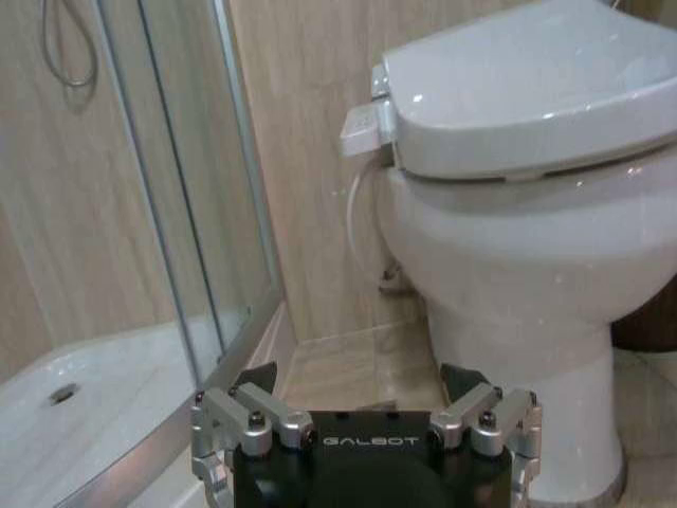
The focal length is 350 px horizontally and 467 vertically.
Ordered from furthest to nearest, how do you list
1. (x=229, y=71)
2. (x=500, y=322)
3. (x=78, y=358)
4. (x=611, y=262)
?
(x=78, y=358) → (x=229, y=71) → (x=500, y=322) → (x=611, y=262)

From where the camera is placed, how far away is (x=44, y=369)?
42.99 inches

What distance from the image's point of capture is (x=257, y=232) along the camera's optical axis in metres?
1.039

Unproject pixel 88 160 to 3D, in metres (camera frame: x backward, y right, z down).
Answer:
(-1.042, -0.771, -0.222)

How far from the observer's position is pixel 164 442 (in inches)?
23.12

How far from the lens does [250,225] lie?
102.3cm

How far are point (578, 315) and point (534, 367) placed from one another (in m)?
0.105

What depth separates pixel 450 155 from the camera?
40.7 centimetres

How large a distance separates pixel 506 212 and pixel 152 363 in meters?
1.007

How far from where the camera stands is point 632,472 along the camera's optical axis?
565mm

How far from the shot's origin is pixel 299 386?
0.965 meters

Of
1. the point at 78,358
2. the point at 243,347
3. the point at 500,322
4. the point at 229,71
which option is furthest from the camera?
the point at 78,358

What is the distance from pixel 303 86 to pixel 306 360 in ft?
1.987

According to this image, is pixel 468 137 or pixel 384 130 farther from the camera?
pixel 384 130

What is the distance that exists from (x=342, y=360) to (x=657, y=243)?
2.564 feet

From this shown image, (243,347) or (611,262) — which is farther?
(243,347)

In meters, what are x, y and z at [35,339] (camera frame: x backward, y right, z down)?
(-1.126, -1.006, 0.200)

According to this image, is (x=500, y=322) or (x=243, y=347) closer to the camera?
(x=500, y=322)

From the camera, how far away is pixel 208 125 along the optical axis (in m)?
0.972

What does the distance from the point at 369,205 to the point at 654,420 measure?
712 millimetres

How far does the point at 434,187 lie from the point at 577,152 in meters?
0.166

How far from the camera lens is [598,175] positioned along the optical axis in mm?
329

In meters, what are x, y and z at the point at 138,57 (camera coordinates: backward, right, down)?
(-0.618, -0.367, -0.270)
